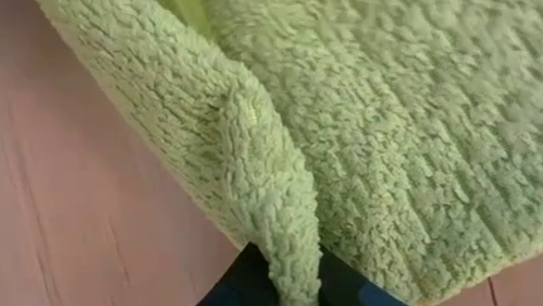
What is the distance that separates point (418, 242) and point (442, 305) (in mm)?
21

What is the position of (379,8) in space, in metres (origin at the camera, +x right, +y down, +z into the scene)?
(0.030, -0.040, 0.119)

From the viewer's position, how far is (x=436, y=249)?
0.352 feet

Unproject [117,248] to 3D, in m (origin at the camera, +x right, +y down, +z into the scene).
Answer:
(-0.051, 0.032, 0.129)

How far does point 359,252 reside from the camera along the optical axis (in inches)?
4.32

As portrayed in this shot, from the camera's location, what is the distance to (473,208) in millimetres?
106

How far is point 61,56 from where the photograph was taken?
13.9 centimetres

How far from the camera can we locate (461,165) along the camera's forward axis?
0.356 feet

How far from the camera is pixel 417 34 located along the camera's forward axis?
116mm

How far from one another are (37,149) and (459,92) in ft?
0.444

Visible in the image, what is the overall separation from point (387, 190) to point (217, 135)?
47mm

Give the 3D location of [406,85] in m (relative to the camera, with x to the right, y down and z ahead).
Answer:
(0.036, -0.018, 0.115)

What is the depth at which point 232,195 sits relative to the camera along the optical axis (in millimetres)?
93

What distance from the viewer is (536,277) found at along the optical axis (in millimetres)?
109

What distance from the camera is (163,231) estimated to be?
12.7cm

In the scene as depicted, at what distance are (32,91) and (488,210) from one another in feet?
0.488

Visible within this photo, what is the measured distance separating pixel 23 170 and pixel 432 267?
0.136 meters

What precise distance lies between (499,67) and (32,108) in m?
0.147
